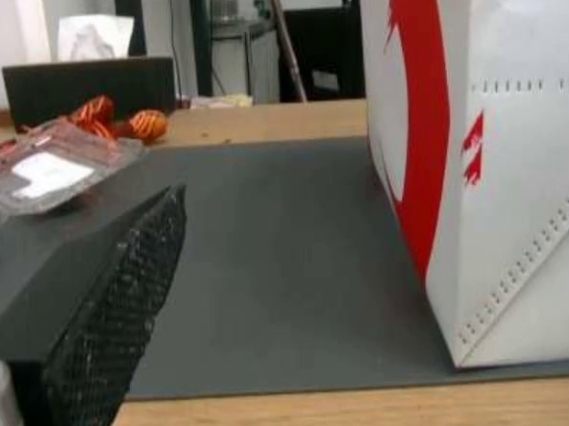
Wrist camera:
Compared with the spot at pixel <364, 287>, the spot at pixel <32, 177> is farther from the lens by 17.3 centimetres.
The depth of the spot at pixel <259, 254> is 33.1 centimetres.
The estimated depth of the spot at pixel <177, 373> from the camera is 23.4 centimetres.
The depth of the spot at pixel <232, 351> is 24.2 centimetres.
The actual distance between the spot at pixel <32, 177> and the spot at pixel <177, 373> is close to 29.4 centimetres.
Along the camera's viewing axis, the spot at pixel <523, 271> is 18.9 centimetres out.
